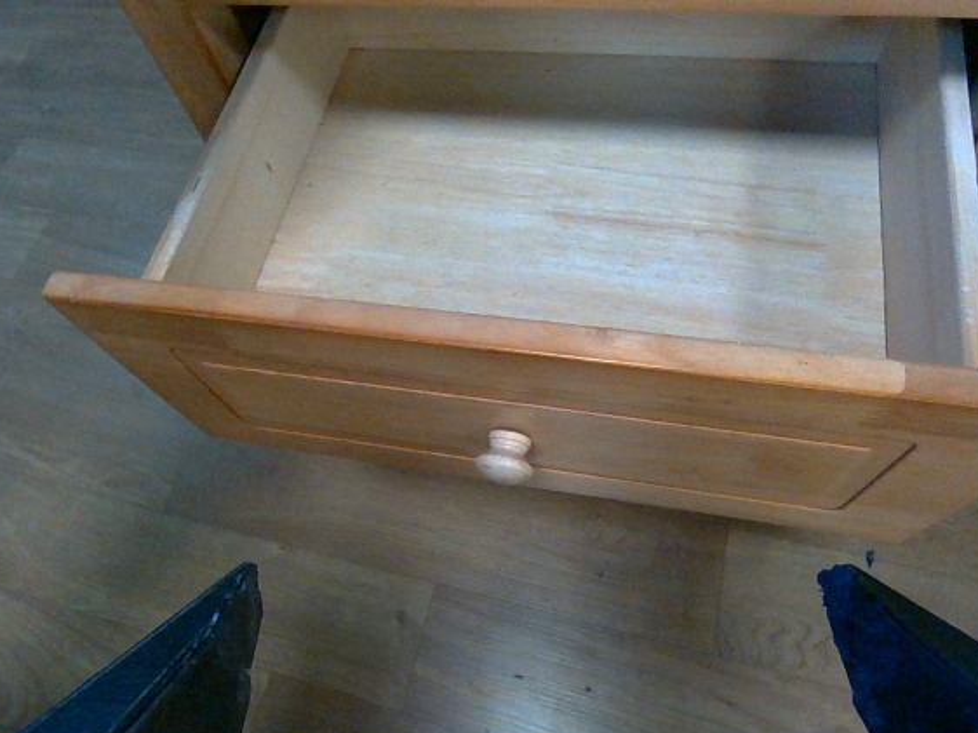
From the viewpoint of the camera, is the drawer at (672, 248) to the right or left of the round knob?
a: right
b: left
Answer: a
In the image, should the round knob move up or down to reach the drawer at (672, 248)?
a: down
b: up
Answer: b
With a forward move of 20 cm, do the fingertips end up short of where they'd be level with the drawer at (672, 248)?
a: Yes
b: No
Answer: a
If the camera-carrying gripper advances 40 cm, do the fingertips travel past the point even with the round knob?
a: Yes
b: No
Answer: a
